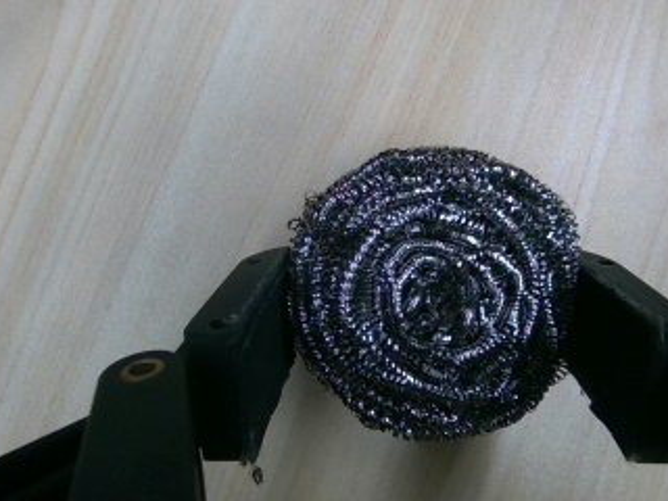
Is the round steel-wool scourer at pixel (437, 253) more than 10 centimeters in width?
no

